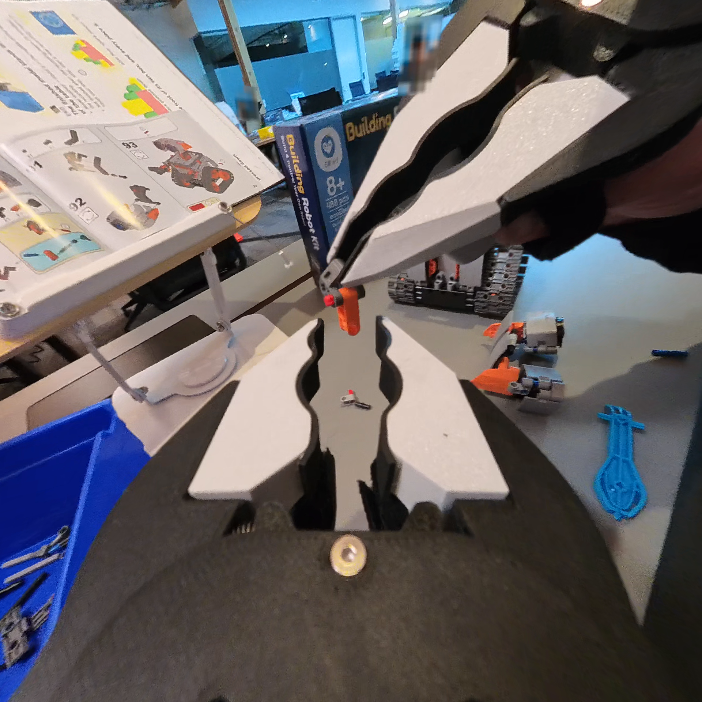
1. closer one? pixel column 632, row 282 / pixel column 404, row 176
pixel column 404, row 176
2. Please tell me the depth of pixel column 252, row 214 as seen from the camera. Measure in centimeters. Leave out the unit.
34.6
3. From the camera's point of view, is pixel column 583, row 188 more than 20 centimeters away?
Nope.
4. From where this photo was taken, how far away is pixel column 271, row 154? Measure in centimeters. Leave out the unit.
437.9
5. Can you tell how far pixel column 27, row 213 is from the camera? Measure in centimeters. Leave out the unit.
22.7
